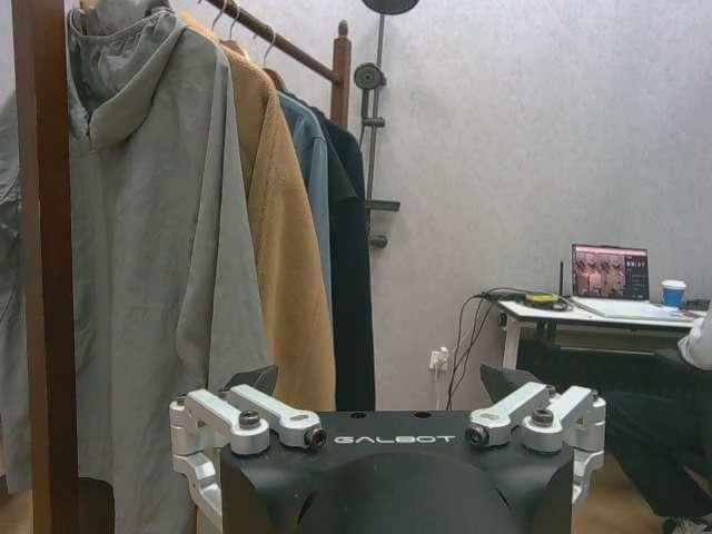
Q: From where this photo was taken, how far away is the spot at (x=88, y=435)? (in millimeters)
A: 572
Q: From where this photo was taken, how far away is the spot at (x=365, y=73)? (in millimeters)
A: 1749
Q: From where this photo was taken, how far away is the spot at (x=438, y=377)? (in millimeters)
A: 2086
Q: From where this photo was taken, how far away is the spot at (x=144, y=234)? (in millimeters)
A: 503
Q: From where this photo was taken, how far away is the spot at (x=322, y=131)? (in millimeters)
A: 631
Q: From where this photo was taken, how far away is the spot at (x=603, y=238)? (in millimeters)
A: 2009
